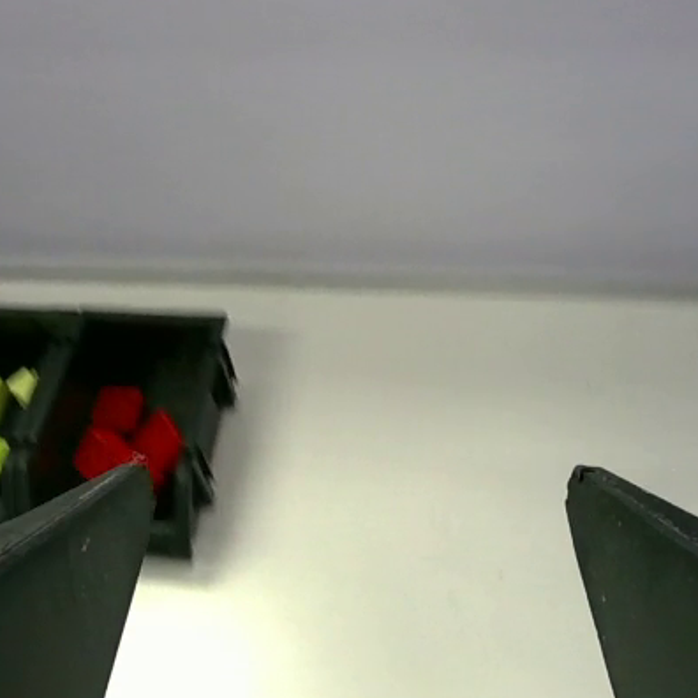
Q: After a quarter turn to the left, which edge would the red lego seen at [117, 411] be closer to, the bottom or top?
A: bottom
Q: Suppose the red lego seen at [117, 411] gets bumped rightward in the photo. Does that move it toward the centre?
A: yes
